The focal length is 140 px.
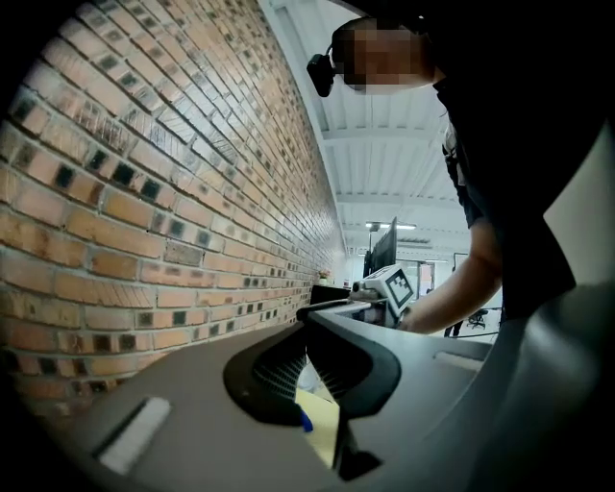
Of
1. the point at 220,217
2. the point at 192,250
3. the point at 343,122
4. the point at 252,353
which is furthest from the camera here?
the point at 343,122

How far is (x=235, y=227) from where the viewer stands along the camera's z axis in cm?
51.3

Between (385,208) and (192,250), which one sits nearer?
(192,250)

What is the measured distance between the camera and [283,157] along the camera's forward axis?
0.773m

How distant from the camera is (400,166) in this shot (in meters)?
1.849

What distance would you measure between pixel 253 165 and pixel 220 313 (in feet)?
1.981

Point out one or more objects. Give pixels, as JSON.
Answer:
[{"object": "cloth", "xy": [304, 421]}]

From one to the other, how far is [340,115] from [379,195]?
5.866 feet

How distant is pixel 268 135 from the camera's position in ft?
2.006

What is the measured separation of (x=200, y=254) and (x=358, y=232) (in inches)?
159.22

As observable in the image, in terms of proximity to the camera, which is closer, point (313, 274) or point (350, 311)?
point (350, 311)

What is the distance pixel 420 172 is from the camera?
1819 millimetres

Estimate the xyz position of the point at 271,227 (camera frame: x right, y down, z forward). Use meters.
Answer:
(-0.189, -0.087, 0.741)

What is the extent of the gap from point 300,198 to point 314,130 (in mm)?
810

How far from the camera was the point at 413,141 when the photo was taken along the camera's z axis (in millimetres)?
1293

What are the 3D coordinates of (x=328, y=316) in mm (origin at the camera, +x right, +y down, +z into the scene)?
(15, 54, 100)

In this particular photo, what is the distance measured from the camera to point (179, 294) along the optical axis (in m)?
0.314

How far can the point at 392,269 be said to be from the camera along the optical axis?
22.4 centimetres
